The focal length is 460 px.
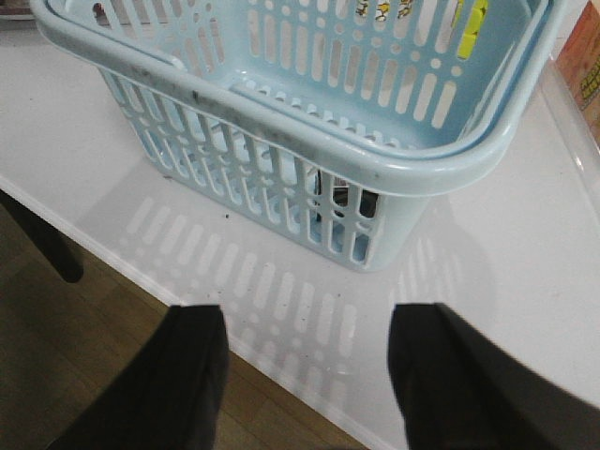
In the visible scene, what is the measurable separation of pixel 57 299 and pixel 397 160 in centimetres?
126.1

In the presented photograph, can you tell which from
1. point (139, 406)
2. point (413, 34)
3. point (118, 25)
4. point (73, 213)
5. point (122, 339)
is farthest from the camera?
point (122, 339)

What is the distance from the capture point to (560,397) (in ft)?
0.240

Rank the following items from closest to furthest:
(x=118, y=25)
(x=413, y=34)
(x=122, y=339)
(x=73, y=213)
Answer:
1. (x=118, y=25)
2. (x=413, y=34)
3. (x=73, y=213)
4. (x=122, y=339)

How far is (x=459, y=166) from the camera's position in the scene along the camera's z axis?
0.222m

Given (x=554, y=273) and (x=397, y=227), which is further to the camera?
(x=554, y=273)

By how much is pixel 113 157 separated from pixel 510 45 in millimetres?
366

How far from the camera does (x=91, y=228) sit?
1.377ft

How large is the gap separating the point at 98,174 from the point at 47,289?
975 mm

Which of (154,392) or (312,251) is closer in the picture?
(154,392)

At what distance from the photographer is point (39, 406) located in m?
1.094

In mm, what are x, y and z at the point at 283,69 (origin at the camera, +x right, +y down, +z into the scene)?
(-15, -155, 499)

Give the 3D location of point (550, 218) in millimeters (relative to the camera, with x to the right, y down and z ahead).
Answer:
(233, 4, 428)

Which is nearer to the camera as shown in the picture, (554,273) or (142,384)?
(142,384)

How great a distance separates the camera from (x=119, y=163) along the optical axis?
1.509 feet

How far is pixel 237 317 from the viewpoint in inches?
14.76

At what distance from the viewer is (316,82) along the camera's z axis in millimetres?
487

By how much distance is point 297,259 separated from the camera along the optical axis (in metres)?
0.403

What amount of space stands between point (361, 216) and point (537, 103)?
12.79 inches

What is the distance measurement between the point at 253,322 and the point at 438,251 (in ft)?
0.565

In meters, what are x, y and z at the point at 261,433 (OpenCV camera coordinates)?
(-0.081, 0.493, 1.044)

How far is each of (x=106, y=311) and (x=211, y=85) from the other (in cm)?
112.9

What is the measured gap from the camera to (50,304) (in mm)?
1239
